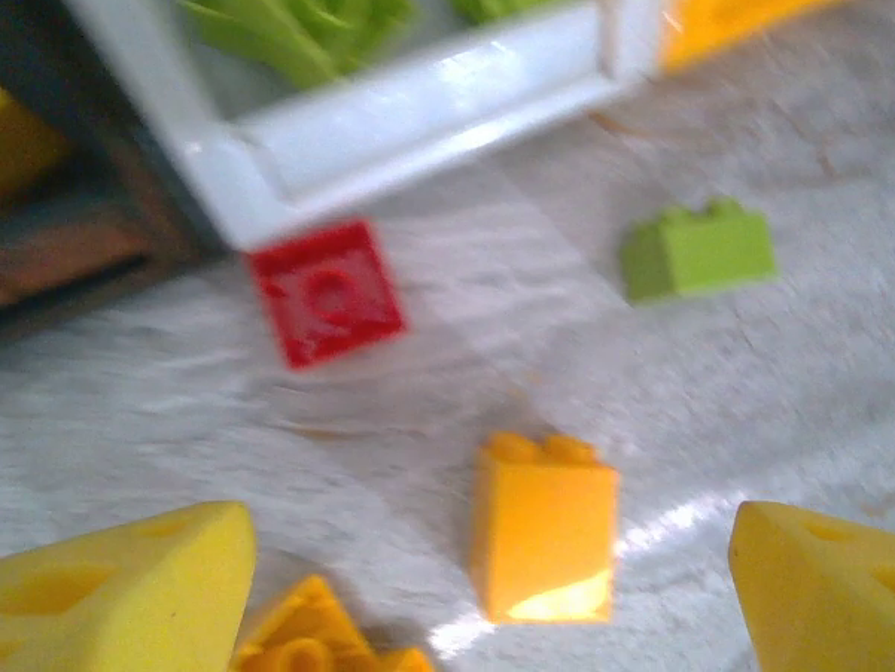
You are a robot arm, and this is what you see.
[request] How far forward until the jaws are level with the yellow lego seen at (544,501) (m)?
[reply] 0.042
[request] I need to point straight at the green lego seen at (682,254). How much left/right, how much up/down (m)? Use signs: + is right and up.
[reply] [0.051, 0.019]
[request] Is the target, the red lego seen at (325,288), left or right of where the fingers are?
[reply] left
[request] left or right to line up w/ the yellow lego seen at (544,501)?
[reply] right
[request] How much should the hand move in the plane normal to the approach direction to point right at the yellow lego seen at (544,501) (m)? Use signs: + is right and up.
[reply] [0.013, -0.032]
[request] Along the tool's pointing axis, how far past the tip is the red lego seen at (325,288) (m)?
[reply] 0.068
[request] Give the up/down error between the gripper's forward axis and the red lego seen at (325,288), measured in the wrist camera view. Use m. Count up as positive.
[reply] 0.014
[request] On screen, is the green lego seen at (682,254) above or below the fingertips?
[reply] above
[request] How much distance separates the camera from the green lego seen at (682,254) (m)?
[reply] 0.157
